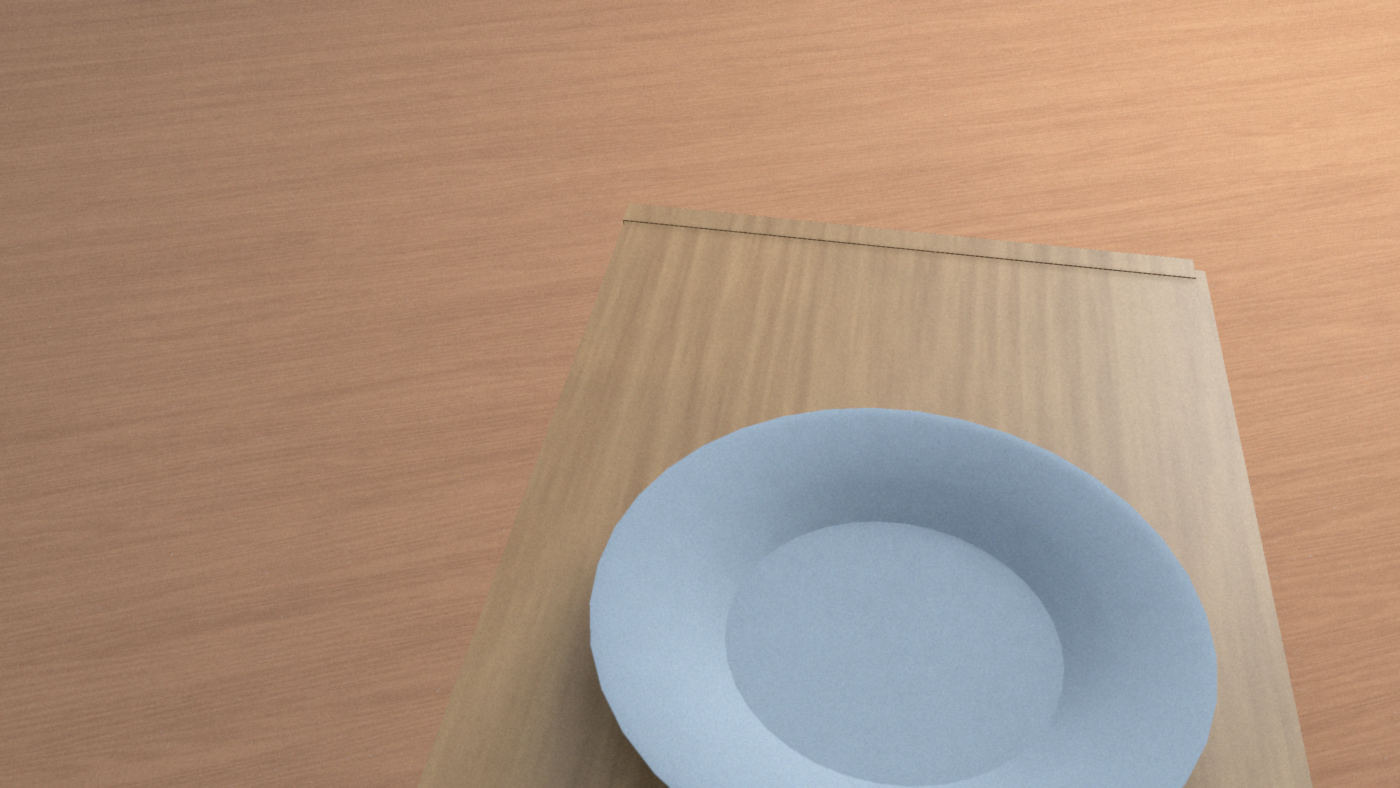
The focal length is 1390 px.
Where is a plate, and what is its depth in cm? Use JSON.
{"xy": [898, 616], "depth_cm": 33.8}
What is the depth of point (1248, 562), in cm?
35.9
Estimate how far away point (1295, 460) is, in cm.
112.9
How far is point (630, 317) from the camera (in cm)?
43.5
